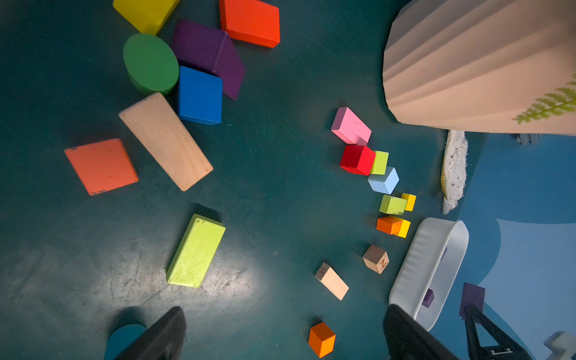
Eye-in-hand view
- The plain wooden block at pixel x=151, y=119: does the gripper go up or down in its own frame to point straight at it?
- up
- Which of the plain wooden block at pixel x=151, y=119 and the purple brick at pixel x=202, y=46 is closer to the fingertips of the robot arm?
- the plain wooden block
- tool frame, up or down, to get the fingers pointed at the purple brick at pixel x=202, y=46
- up
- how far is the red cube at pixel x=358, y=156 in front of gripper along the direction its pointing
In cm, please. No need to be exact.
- 19 cm
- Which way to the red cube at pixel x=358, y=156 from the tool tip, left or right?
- right
